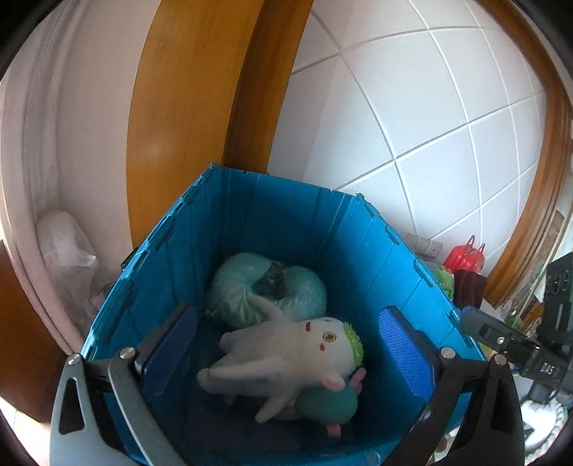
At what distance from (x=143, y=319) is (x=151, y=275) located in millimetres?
47

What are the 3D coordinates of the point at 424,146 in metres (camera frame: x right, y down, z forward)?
(0.515, -0.355, 0.648)

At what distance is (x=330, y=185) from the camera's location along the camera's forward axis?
28.58 inches

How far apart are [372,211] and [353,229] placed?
8.2 cm

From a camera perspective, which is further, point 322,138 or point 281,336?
point 322,138

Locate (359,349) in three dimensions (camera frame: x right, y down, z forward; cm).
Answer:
(11.0, 16.1, 29.2)

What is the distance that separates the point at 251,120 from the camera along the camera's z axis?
0.509 m

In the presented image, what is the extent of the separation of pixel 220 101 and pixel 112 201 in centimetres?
62.5

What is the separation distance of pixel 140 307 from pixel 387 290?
391 mm

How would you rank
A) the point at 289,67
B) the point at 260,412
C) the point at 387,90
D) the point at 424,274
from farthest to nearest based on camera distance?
the point at 387,90 > the point at 289,67 > the point at 424,274 > the point at 260,412

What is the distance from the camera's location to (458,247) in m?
0.747

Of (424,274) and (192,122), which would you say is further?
(192,122)

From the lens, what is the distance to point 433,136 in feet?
2.046

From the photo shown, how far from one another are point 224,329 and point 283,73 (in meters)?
0.627

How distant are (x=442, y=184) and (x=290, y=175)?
0.633m

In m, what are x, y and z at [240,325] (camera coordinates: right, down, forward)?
(-0.092, 0.167, 0.418)

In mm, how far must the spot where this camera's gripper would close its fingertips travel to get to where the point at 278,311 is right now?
314

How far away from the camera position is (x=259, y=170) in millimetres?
585

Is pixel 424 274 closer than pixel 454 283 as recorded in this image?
Yes

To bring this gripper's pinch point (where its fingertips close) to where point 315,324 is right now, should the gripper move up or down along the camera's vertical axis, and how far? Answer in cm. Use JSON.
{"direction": "down", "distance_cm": 9.3}

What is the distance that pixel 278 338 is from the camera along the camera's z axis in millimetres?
306

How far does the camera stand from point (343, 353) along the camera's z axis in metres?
0.279

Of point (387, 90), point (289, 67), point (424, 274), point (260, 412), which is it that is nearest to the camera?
point (260, 412)

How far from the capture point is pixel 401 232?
83.5 centimetres

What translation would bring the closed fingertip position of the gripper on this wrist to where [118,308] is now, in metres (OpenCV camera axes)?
(-0.132, 0.017, 0.000)

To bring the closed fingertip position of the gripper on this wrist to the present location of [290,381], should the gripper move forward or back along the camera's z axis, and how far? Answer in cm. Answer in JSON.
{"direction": "forward", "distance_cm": 13.0}

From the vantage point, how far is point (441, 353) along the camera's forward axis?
0.063 meters
